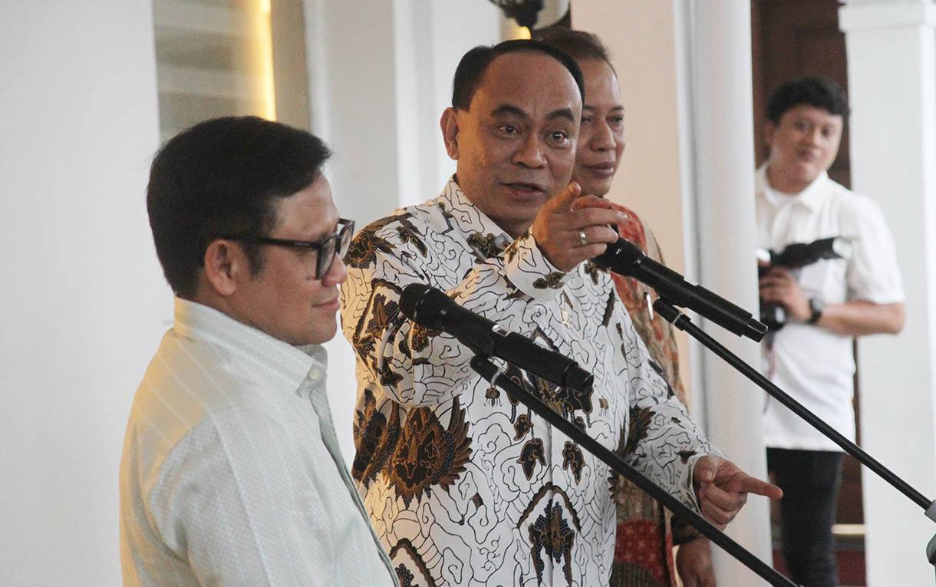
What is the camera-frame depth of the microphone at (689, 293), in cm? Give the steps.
Edge pixels: (606, 250), (767, 331)
Actual span across the view ≈ 21.4 cm
Span in the image = √((767 − 606)² + (331 − 250)²) = 180 px
Focal length ≈ 3300 px
Depth = focal length × actual span ÷ span in the image = 3300 × 21.4 ÷ 180 = 392.3 cm
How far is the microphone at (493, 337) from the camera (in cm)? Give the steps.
Edge pixels: (400, 293), (590, 390)
Actual span across the view ≈ 23.7 cm
Span in the image = √((590 − 400)² + (390 − 293)²) = 213 px
Depth = focal length × actual span ÷ span in the image = 3300 × 23.7 ÷ 213 = 367.2 cm
